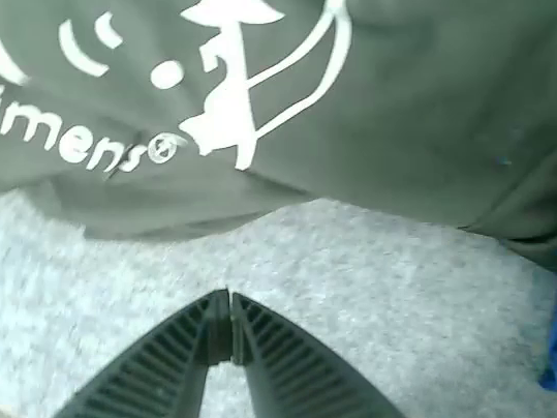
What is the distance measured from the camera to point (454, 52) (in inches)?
7.40

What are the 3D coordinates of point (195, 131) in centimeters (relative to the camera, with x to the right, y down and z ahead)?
(-3.3, -3.1, 18.7)

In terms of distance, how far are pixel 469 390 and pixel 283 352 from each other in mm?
180

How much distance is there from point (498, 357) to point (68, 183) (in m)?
0.228

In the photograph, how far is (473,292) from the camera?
23.3cm

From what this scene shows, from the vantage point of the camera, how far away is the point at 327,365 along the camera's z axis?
0.323ft

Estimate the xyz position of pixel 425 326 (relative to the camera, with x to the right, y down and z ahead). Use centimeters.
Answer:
(7.4, 5.9, 23.8)

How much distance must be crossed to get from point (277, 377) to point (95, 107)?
0.132m

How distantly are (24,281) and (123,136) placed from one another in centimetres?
11.3

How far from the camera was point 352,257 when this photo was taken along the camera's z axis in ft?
0.765

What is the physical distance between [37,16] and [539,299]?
0.246 metres

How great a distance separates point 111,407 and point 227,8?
0.134 metres

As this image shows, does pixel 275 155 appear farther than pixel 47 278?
No

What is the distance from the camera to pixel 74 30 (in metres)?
0.157

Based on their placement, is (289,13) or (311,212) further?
(311,212)

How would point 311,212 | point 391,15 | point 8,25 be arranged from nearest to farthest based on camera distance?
1. point 8,25
2. point 391,15
3. point 311,212

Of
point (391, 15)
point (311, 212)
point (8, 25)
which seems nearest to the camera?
point (8, 25)

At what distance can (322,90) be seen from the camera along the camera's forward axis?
182 mm

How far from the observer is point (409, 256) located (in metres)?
0.232

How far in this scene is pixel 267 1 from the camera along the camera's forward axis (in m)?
0.167

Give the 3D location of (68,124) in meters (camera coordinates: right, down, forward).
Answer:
(-0.084, -0.034, 0.185)

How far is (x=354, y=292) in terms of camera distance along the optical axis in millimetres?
236

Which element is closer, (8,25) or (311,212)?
(8,25)
